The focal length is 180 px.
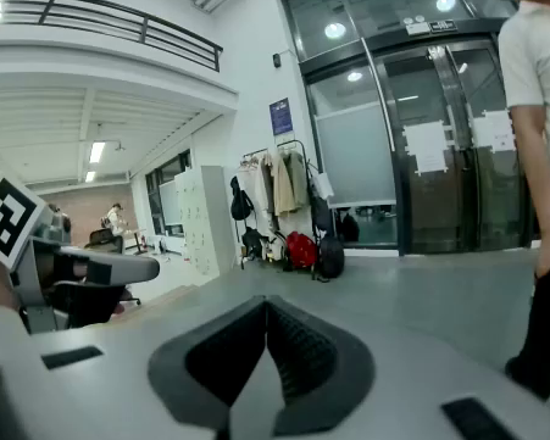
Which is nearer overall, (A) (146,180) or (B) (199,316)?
(B) (199,316)

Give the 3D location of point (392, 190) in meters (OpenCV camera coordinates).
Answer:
(1.475, -0.344, 2.104)

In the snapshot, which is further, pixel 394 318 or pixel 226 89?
pixel 226 89

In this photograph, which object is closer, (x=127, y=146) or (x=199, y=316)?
(x=199, y=316)

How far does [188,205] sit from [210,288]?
163.8 cm

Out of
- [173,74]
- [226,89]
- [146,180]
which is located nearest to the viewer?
[173,74]

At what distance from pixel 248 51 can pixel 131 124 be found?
2.52 metres

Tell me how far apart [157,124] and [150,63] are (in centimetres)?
186.1

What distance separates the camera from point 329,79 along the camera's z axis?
2143 millimetres

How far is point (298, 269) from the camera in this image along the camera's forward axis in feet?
7.60

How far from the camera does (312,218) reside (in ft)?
6.63

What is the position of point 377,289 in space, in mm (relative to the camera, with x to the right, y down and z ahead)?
(960, 661, 1589)

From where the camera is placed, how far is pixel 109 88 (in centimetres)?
121.3

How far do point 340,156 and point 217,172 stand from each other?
6.470 ft

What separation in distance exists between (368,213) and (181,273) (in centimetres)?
340.1

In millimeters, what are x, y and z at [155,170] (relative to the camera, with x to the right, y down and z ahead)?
(-4023, -1638, 5351)

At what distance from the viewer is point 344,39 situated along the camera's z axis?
183.8 centimetres

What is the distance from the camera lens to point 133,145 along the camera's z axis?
3625 millimetres

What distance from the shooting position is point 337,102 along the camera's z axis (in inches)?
86.15

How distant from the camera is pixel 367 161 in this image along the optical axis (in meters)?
2.19

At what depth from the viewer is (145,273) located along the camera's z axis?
161 millimetres

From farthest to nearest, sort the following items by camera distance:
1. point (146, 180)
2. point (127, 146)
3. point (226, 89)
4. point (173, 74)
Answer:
point (146, 180)
point (127, 146)
point (226, 89)
point (173, 74)

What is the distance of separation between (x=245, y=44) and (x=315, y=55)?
1219 mm
